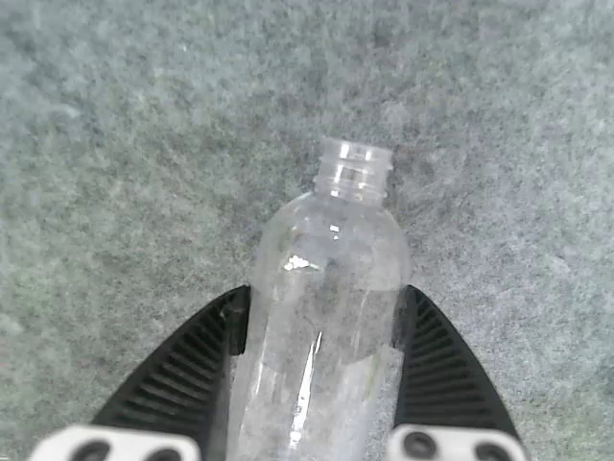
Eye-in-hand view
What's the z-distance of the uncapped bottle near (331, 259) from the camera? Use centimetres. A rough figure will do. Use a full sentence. Seen from the camera, the uncapped bottle near (331, 259) lies at a depth of 13 centimetres.
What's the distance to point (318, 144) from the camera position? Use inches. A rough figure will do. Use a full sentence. The depth of point (318, 144) is 5 inches.
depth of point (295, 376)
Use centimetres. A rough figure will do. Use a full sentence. From the viewpoint of this photo, point (295, 376) is 14 centimetres away.
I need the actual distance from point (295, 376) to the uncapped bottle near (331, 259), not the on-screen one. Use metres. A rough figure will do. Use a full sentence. Taking depth into account, point (295, 376) and the uncapped bottle near (331, 259) are 0.04 metres apart.
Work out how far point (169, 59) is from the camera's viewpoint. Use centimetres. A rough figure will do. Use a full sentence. The depth of point (169, 59) is 12 centimetres.
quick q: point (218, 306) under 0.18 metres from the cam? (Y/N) Y
